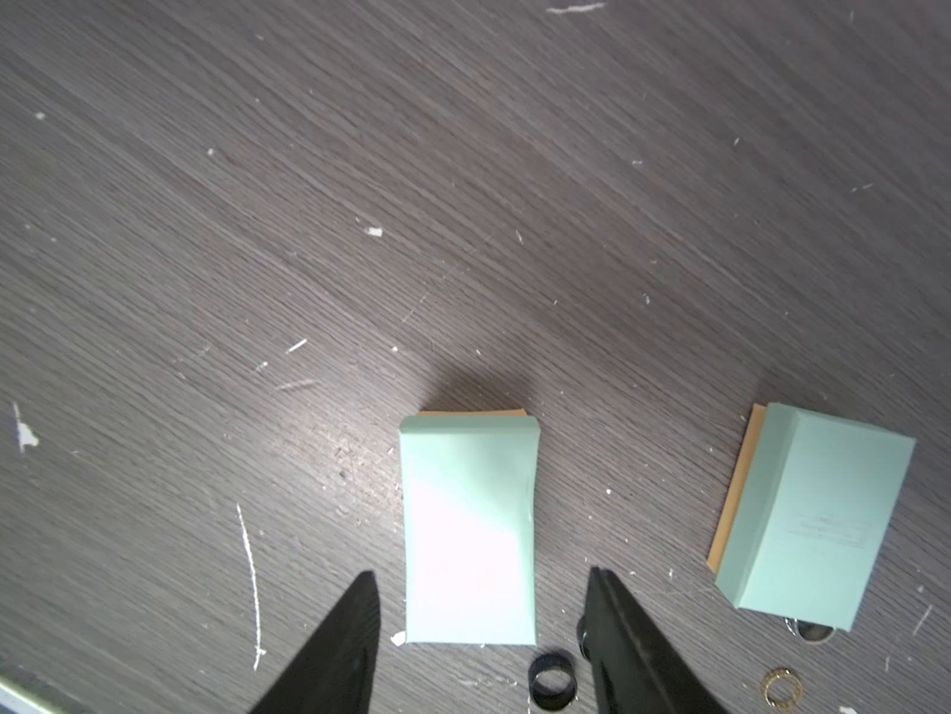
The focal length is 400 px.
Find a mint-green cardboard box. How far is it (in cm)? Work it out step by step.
Position in the image: (828, 464)
Endpoints: (782, 616), (842, 419)
Span in the image = sqrt((842 - 782)^2 + (616 - 419)^2) = 206 px
Actual span: about 8.0 cm
Depth = focal length * actual span / span in the image = 400 * 8.0 / 206 = 15.5 cm
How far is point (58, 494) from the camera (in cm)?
18.4
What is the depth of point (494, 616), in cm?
15.2
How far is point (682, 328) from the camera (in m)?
0.177
